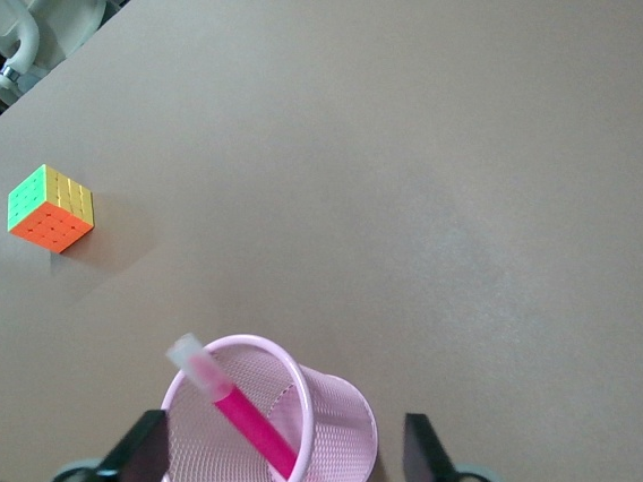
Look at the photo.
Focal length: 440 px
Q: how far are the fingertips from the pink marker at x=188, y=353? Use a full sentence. Measured at the fingertips, my distance to the pink marker is 7.0 cm.
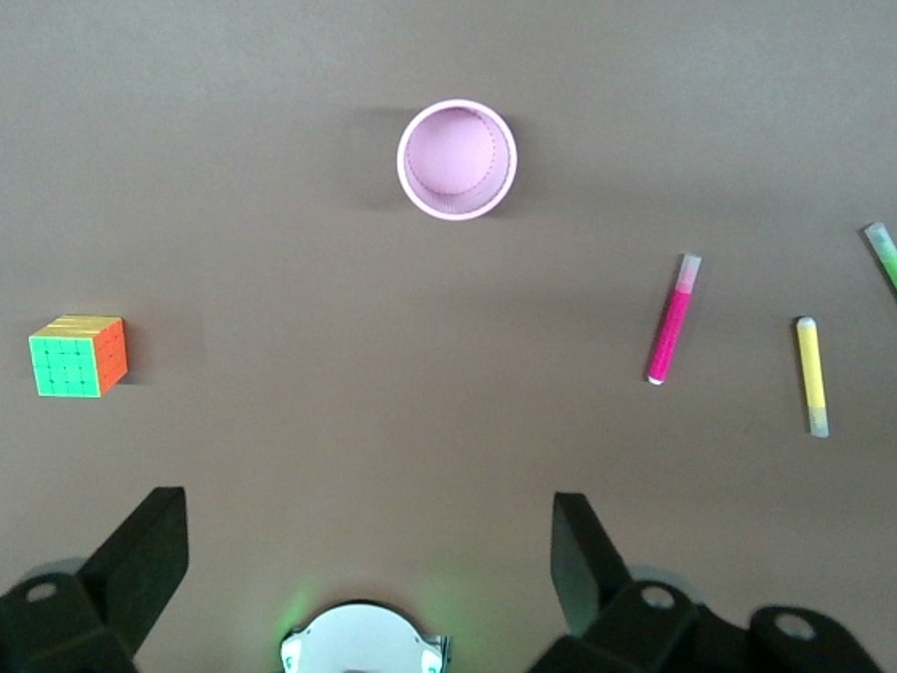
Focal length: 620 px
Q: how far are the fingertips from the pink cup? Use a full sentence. Measured at the fingertips, my distance to the pink cup is 43.8 cm.
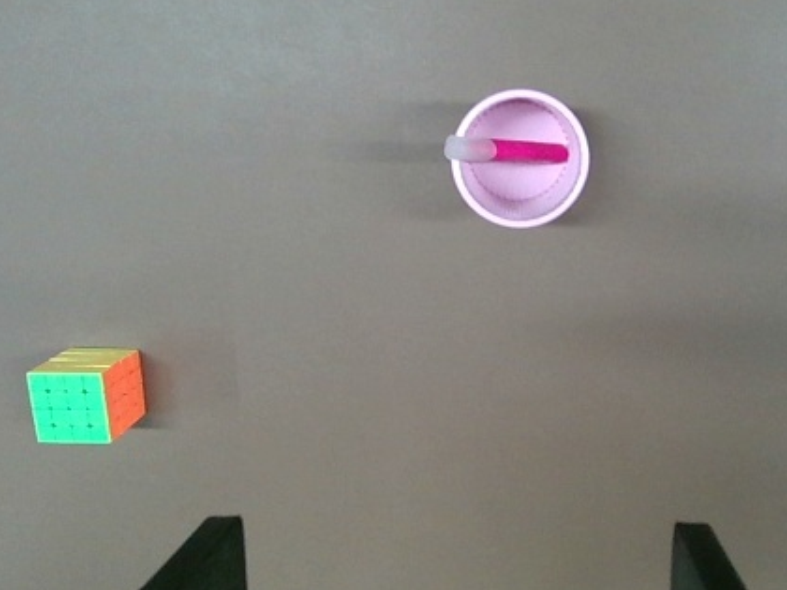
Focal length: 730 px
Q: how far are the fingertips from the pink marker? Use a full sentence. Measured at the fingertips, my distance to the pink marker is 33.9 cm.
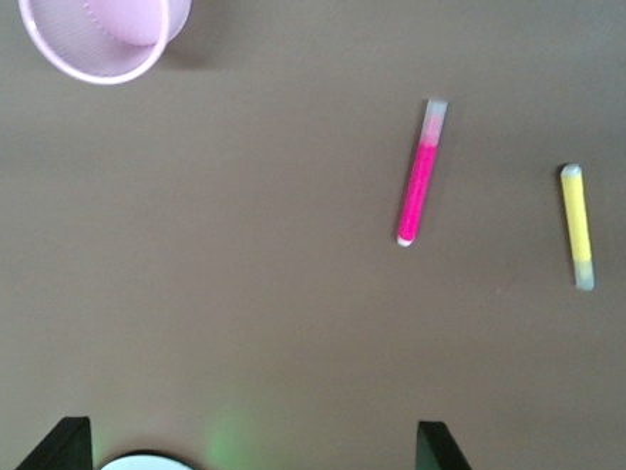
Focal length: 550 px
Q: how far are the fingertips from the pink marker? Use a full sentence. Measured at the fingertips, my distance to the pink marker is 35.2 cm.
